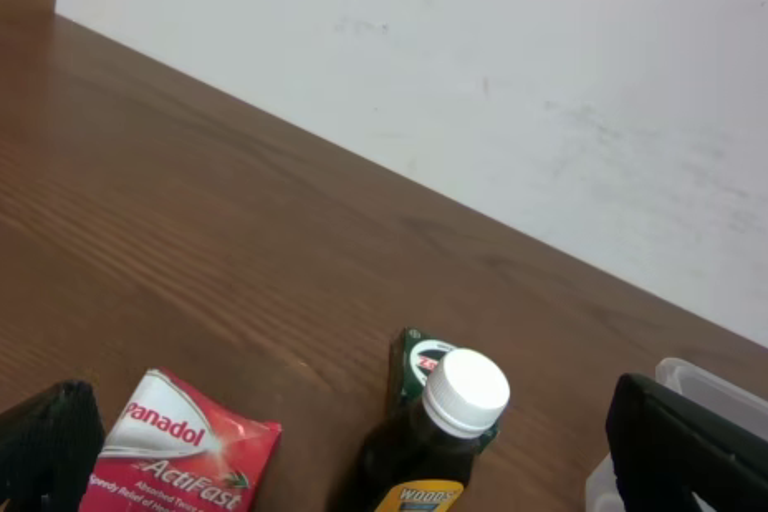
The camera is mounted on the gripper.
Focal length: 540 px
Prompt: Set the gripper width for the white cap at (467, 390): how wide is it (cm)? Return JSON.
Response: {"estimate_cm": 2.9}

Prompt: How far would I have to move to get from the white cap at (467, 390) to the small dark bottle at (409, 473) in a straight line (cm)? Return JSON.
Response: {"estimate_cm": 4.5}

